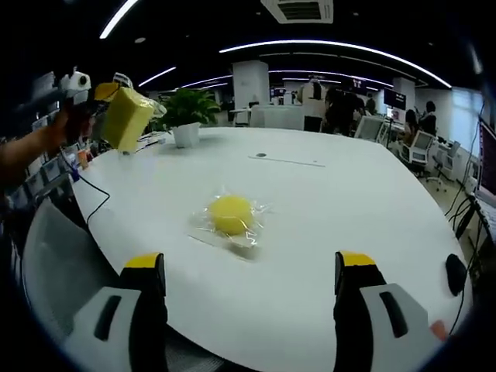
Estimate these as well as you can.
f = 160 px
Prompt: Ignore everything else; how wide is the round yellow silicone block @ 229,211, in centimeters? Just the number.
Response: 6.9

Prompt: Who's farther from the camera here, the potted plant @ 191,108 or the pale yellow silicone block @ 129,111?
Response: potted plant

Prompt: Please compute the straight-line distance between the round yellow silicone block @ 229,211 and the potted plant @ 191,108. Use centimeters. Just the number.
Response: 65.9

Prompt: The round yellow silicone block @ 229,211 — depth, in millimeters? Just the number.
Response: 280

